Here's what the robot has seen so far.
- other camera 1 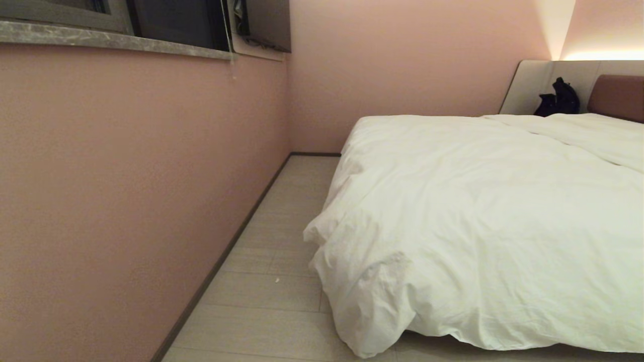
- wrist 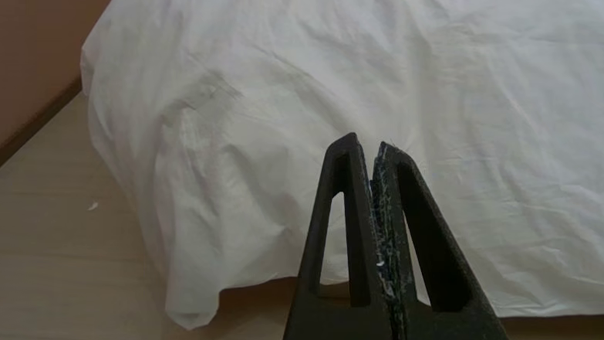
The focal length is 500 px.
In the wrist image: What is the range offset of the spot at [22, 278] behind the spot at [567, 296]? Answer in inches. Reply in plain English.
It's 15.2 inches deeper.
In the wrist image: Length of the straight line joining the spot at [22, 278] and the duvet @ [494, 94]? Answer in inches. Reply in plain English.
Close to 37.5 inches.
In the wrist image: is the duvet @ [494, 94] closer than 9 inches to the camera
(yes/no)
no
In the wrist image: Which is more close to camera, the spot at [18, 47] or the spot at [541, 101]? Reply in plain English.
The spot at [541, 101] is closest.
